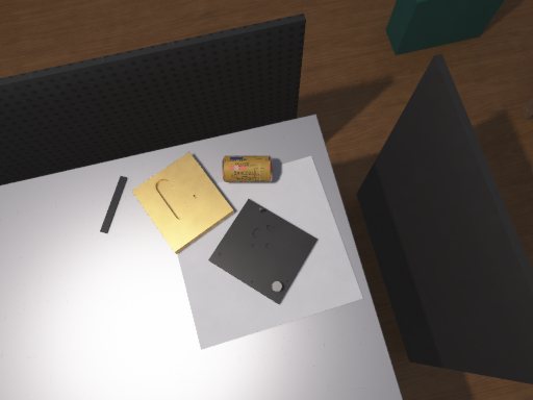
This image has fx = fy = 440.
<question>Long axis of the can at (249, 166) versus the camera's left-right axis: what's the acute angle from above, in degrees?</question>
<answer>around 0°</answer>
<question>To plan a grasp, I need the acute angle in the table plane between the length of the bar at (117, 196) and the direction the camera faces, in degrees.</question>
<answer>around 18°</answer>
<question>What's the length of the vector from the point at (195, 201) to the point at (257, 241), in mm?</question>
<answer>around 184 mm</answer>
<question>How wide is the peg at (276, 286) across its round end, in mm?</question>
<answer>around 23 mm</answer>
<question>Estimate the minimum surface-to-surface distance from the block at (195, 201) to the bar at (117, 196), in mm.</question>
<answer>around 32 mm</answer>
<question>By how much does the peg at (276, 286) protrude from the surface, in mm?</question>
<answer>around 16 mm</answer>
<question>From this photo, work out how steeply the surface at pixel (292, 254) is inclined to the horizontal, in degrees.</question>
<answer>around 0°</answer>
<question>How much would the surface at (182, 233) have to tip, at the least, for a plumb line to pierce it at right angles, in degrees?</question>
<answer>around 0°</answer>
